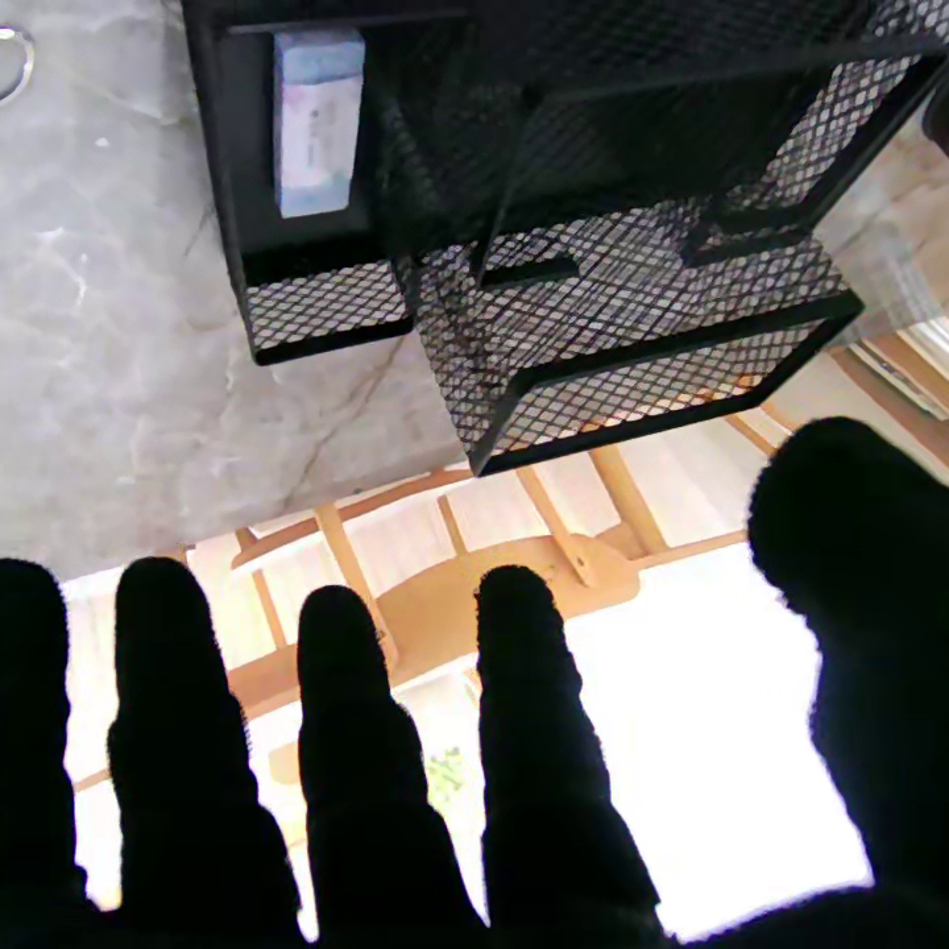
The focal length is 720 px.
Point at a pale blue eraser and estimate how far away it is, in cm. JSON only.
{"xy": [320, 54], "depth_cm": 16.9}
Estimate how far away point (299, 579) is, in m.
0.418
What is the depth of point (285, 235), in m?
0.227
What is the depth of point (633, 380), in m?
0.183
